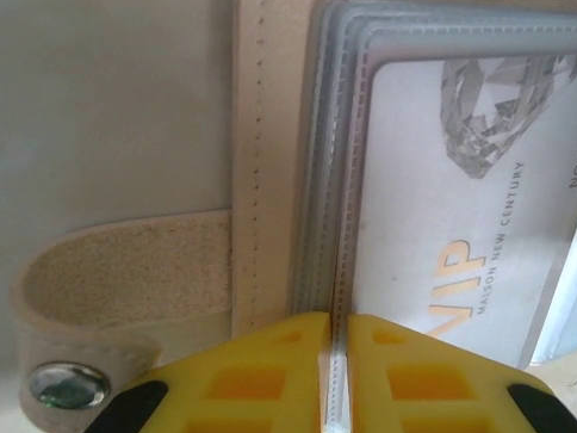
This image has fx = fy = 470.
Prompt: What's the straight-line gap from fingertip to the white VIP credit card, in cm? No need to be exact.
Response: 4

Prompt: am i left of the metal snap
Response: nope

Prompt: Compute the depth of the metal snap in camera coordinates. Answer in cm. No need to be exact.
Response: 6

